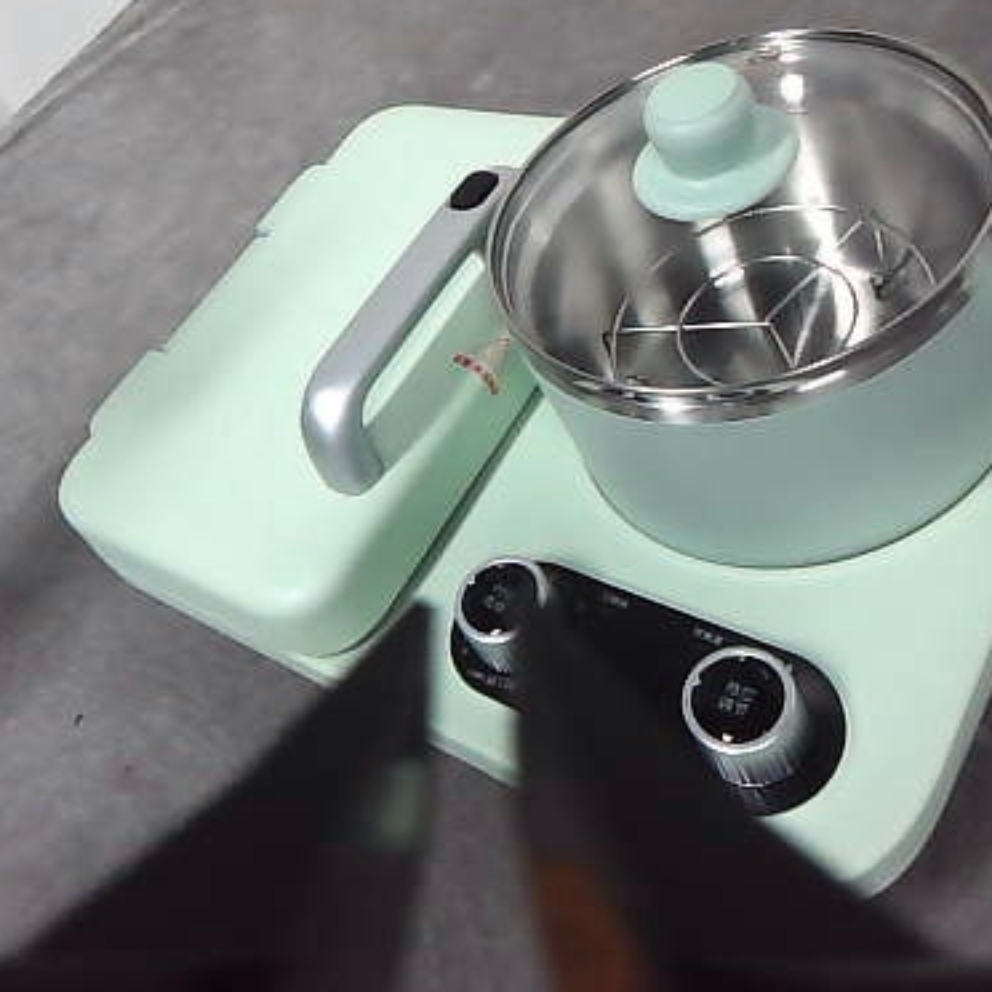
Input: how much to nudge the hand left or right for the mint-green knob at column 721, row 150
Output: Right 7.1 cm
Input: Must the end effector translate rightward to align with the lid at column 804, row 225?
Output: Yes
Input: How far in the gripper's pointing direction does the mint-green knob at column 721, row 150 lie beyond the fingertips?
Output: Approximately 23.1 cm
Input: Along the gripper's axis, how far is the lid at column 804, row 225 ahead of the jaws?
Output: Approximately 29.5 cm
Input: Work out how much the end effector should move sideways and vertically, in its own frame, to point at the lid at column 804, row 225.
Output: Right 11.5 cm, down 3.8 cm
